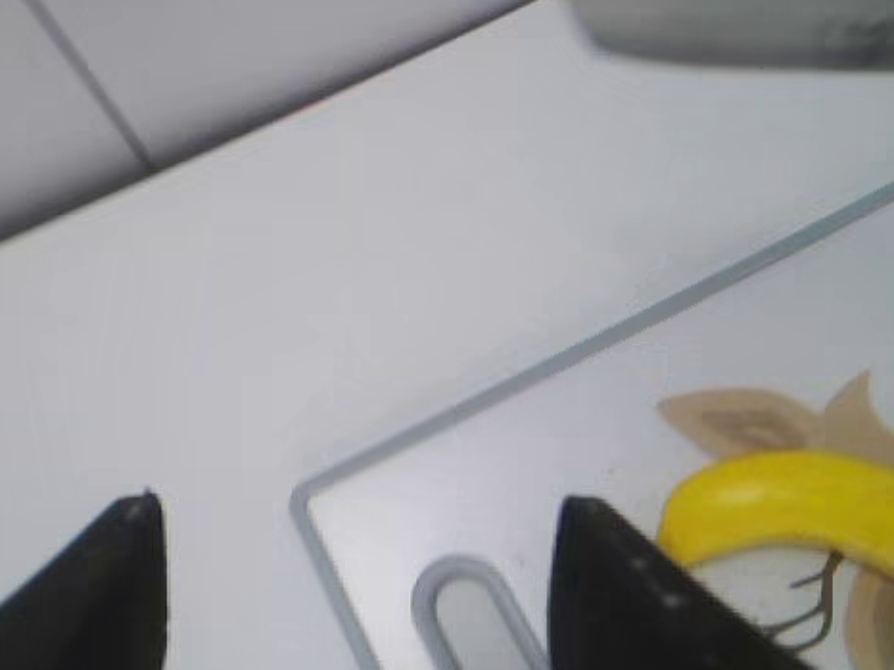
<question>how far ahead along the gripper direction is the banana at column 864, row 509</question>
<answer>Around 19.3 cm forward.</answer>
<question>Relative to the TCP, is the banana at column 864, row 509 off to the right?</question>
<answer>Yes</answer>
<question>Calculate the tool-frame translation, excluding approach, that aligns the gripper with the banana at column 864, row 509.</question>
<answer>Go 18.3 cm right and 11.0 cm down.</answer>
